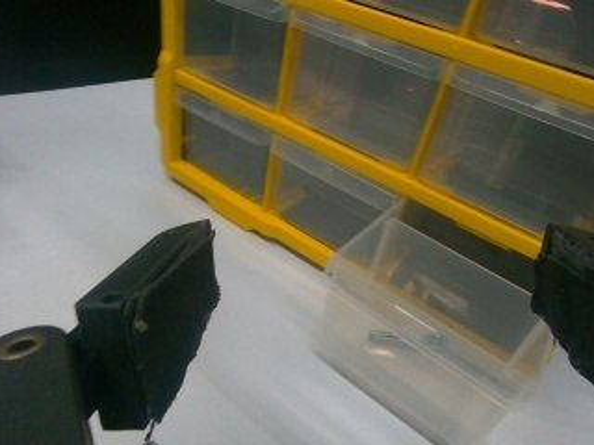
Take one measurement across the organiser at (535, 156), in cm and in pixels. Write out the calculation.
Actual size ~ 7.7 cm
Opposite edges: (521, 224), (564, 102)
Apparent size = sqrt((564 - 521)**2 + (224 - 102)**2) = 129 px
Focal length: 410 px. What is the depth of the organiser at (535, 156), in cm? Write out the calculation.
Distance = focal length * actual size / apparent size = 410 * 7.7 / 129 = 24.5 cm
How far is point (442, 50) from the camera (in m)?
0.235
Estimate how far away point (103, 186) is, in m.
0.400
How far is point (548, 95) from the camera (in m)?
0.214
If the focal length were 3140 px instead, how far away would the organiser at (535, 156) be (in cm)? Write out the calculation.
Distance = focal length * actual size / apparent size = 3140 * 7.7 / 129 = 187.4 cm
